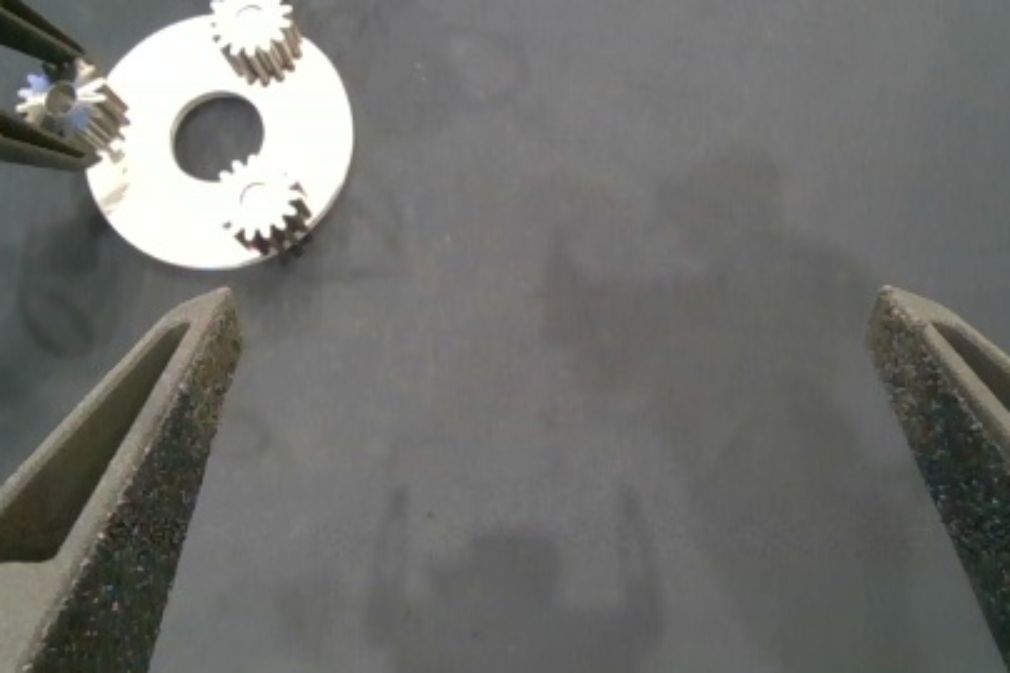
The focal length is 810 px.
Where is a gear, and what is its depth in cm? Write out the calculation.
Location: (253, 28)
Opposite edges: (218, 45), (292, 20)
Size in the image = √((292 − 218)² + (45 − 20)²) = 78 px
True size ≈ 3.8 cm
Distance from the camera = focal length × true size / size in the image = 810 × 3.8 / 78 = 39.5 cm
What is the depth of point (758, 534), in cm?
37.3
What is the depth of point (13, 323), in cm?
40.7
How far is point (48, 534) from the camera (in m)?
0.09
